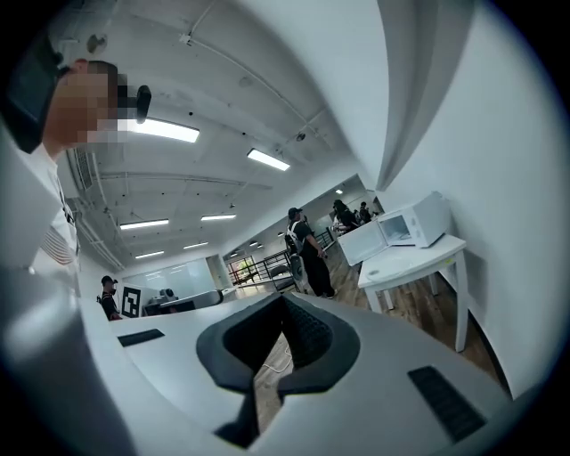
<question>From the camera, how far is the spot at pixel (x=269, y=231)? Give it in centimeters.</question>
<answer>Roughly 513.2 cm</answer>
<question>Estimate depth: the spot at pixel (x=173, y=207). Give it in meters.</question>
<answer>Roughly 3.582 m</answer>
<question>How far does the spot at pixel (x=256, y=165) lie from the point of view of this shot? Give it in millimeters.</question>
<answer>Roughly 3512 mm</answer>
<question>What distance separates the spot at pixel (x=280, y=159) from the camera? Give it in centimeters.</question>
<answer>Roughly 283.4 cm</answer>
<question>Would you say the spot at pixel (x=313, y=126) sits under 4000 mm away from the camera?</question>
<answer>Yes</answer>
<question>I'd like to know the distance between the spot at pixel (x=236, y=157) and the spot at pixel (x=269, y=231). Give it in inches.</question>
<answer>Roughly 115.3 in</answer>
